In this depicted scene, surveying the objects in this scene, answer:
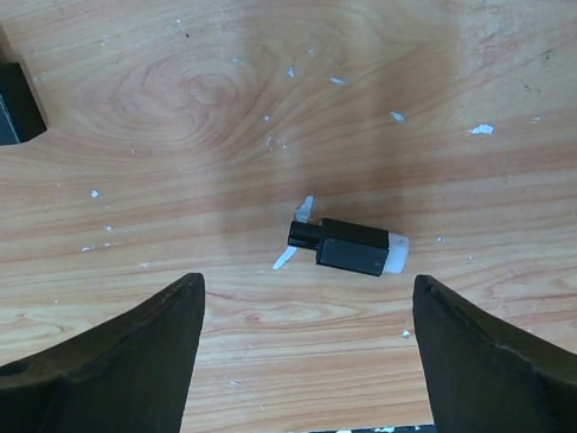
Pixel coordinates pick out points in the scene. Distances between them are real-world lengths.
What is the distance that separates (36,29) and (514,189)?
0.156 meters

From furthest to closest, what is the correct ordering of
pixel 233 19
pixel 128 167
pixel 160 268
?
pixel 160 268
pixel 128 167
pixel 233 19

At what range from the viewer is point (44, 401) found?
0.203ft

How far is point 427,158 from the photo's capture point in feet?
0.474

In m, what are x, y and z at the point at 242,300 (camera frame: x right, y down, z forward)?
(-0.018, 0.033, 0.184)

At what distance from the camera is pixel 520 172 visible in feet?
0.467

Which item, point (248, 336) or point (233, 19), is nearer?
point (233, 19)

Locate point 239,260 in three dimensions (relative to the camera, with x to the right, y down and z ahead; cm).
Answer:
(-1.8, 1.6, 17.4)

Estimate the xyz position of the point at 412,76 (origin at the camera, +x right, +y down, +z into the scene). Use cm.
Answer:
(3.6, -4.1, 13.3)

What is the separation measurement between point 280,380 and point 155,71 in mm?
137

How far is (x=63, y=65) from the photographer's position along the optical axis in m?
0.147

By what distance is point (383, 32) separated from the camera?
129mm

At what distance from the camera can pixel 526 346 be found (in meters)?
0.086

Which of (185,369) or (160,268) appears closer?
(185,369)

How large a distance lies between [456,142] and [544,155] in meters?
0.028

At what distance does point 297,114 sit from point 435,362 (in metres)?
0.083

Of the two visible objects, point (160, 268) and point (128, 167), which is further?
point (160, 268)

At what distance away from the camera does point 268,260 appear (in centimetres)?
17.3

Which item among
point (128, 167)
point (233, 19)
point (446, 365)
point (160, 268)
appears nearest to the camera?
point (446, 365)

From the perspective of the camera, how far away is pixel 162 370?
0.109 m

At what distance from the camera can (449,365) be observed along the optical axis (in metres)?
0.109

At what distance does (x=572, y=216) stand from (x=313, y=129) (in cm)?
9.0
